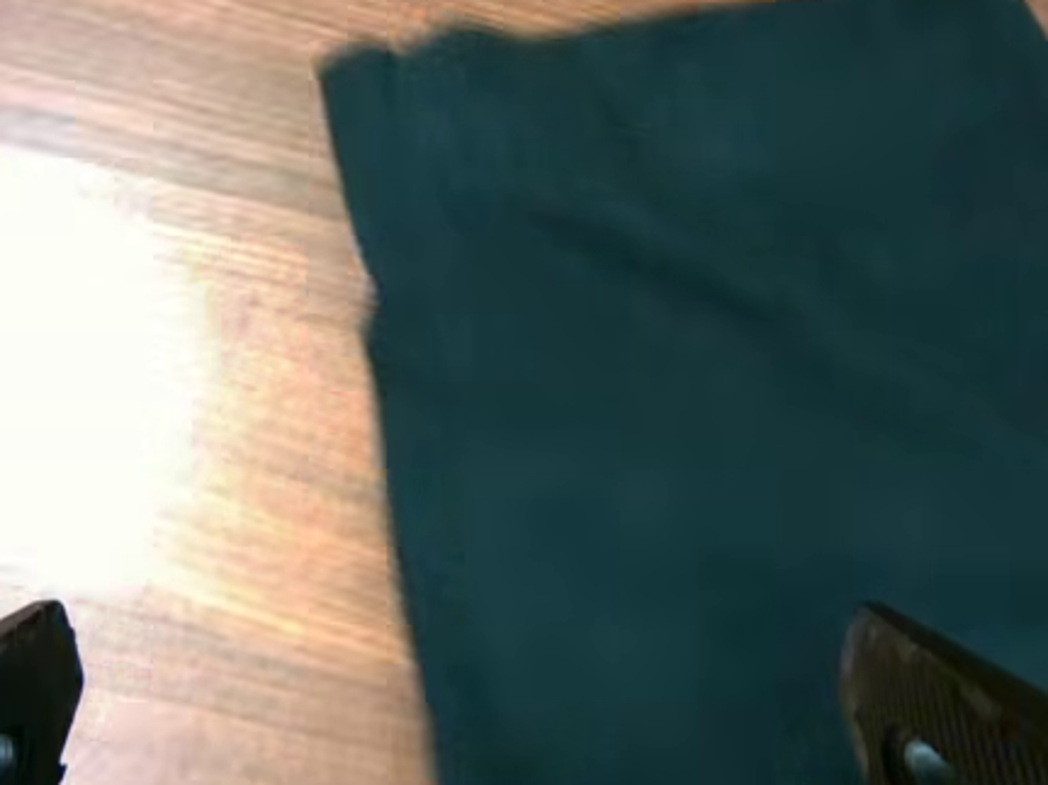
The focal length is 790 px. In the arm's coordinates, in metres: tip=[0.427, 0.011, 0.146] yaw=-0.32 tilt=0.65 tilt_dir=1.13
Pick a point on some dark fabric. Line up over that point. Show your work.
Dark fabric: pixel (781, 387)
Going straight down, the gripper lands at: (413, 561)
Error right in the picture ≈ 0.126 m
Error up in the picture ≈ 0.060 m
Picture right, in the arm's axes = (cos(yaw), sin(yaw)) = (cos(-0.32), sin(-0.32)) = (0.949, -0.315)
Picture up, in the arm's axes = (-sin(yaw), cos(yaw)) = (0.315, 0.949)
Move = error right × picture right + error up × picture up = 0.126 × (0.949, -0.315) + 0.060 × (0.315, 0.949) = (0.138, 0.017) m
Target = tip + move = (0.427, 0.011) + (0.138, 0.017) = (0.565, 0.028) m
Length of the move = √(0.138² + 0.017²) = 0.139 m
Lined up before the move (within 0.02 m)? 0.139 ≥ 0.02, so no
